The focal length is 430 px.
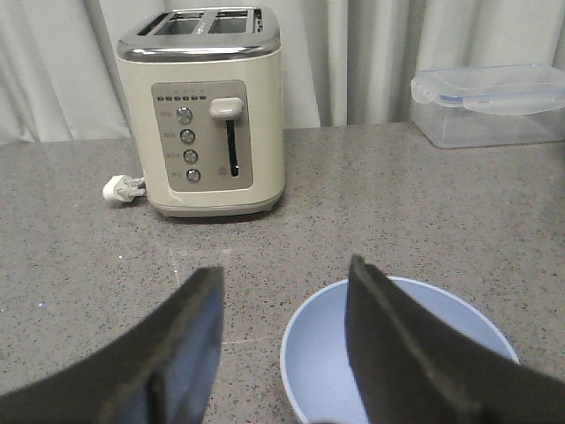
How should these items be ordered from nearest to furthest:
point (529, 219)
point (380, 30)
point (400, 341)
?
1. point (400, 341)
2. point (529, 219)
3. point (380, 30)

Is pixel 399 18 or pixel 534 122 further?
pixel 399 18

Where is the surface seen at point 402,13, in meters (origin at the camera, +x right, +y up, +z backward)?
(0.173, 0.260, -0.634)

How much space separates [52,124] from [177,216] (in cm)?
32.2

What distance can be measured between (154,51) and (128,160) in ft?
0.869

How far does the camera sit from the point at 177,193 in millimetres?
436

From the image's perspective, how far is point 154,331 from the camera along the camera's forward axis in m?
0.081

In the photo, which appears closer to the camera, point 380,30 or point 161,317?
point 161,317

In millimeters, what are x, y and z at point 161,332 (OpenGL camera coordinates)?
(-23, -26, -81)

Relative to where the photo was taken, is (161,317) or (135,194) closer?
(161,317)

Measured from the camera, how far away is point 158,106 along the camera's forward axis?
388 mm

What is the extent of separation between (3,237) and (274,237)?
282mm

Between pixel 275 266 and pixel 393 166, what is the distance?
9.48 inches

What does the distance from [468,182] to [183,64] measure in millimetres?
355

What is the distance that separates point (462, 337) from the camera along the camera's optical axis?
80mm

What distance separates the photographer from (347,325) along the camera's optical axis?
12.2 cm

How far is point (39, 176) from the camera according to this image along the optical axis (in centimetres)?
56.9

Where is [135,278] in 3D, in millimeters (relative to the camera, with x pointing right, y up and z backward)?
(-134, -78, -394)

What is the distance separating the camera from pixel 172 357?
0.077 m

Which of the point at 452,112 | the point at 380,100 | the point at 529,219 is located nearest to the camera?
the point at 529,219

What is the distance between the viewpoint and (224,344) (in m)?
0.328

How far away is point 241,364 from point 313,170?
297 mm

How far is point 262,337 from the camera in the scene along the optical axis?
33.2 cm
